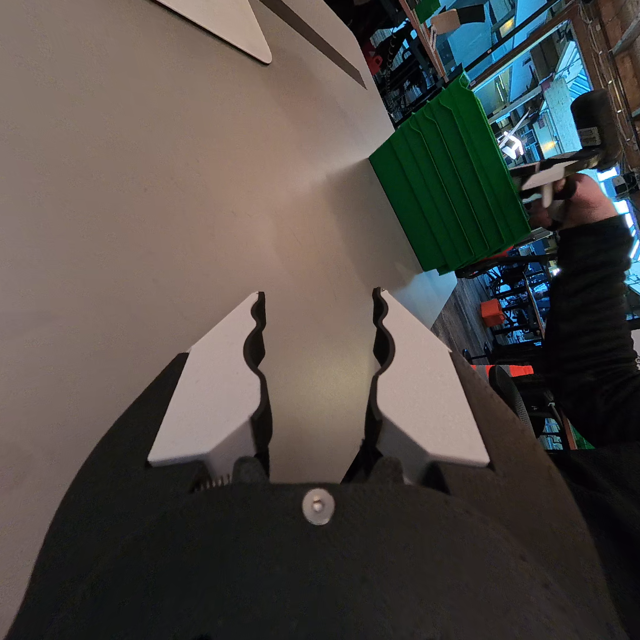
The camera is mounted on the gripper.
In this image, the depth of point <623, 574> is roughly 22.8 cm.
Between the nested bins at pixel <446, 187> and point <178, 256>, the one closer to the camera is point <178, 256>.
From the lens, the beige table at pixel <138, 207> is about 17.6 cm away.
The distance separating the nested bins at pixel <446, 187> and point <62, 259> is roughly 55.1 cm.
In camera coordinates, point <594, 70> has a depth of 498.4 cm.
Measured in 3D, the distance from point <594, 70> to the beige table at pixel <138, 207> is 843.4 cm.
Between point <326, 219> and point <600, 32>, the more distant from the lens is point <600, 32>.
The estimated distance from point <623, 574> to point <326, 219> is 44.6 cm.
